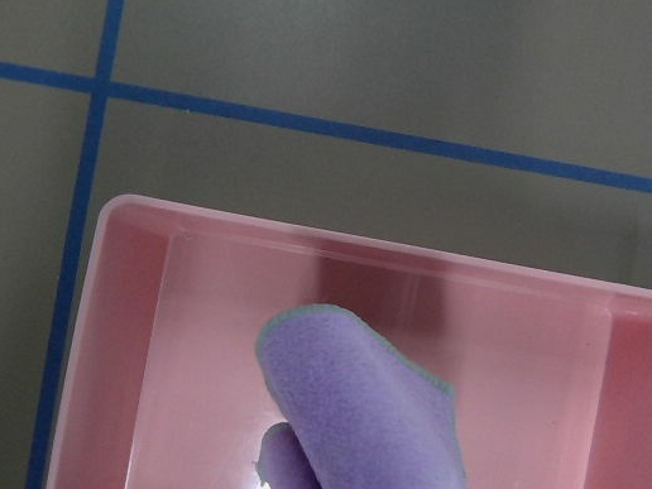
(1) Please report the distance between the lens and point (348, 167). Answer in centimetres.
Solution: 38.9 centimetres from the camera.
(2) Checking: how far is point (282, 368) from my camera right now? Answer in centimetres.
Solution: I'd say 20.2 centimetres.
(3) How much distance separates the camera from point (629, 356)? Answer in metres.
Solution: Point (629, 356) sits about 0.369 metres away.
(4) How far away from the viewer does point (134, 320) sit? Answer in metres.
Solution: 0.341 metres from the camera.
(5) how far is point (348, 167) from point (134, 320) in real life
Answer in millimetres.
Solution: About 164 millimetres apart.
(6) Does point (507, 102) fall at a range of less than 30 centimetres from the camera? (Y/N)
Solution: N
